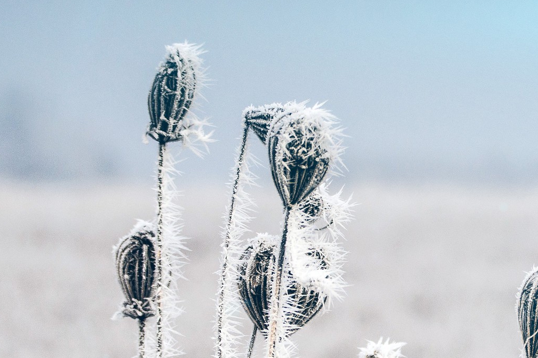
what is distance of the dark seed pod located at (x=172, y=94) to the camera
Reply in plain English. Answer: The dark seed pod located at (x=172, y=94) has a depth from the camera of 21.6 centimeters.
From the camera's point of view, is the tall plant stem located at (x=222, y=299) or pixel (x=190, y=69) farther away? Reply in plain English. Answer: Measured from the camera, the farther of pixel (x=190, y=69) and the tall plant stem located at (x=222, y=299) is the tall plant stem located at (x=222, y=299).
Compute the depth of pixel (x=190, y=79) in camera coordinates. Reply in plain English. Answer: The camera sees pixel (x=190, y=79) at a depth of 22.0 centimeters.
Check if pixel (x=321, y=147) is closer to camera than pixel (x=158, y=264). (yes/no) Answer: yes
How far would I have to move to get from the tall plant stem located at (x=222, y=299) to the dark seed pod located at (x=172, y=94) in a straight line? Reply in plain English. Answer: The vector from the tall plant stem located at (x=222, y=299) to the dark seed pod located at (x=172, y=94) has a length of 8.7 centimeters.
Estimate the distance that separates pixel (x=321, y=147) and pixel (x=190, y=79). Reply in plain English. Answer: Measured in 3D, the distance from pixel (x=321, y=147) to pixel (x=190, y=79) is 5.8 centimeters.
